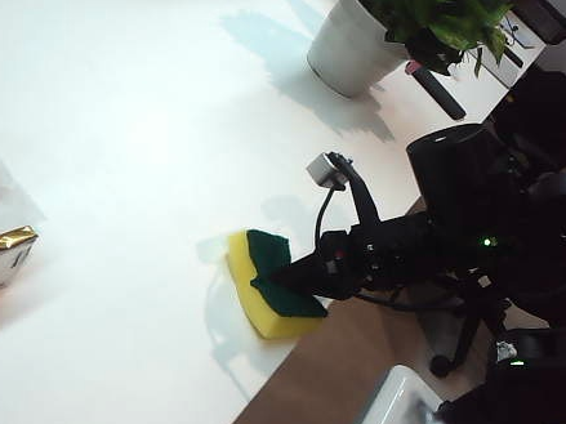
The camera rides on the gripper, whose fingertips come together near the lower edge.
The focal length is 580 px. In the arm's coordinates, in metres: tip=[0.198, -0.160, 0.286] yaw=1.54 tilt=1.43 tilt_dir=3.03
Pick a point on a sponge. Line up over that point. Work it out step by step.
Sponge: at (273, 289)
Where the gripper would land: below the image
Gap right in the image ~ 0.187 m
Gap up in the image ~ 0.304 m
Image right, in the arm's axes = (cos(yaw), sin(yaw)) = (cos(1.54), sin(1.54)) = (0.031, 1.000)
Image up, in the arm's axes = (-sin(yaw), cos(yaw)) = (-1.000, 0.031)
Move = gap right * image right + gap up * image up = 0.187 * (0.031, 1.000) + 0.304 * (-1.000, 0.031) = (-0.298, 0.196) m
Target = tip + move = (0.198, -0.160) + (-0.298, 0.196) = (-0.100, 0.036) m
Distance to move = sqrt((-0.298)**2 + 0.196**2) = 0.357 m
Already lined up (within 0.02 m)? 0.357 >= 0.02, so no
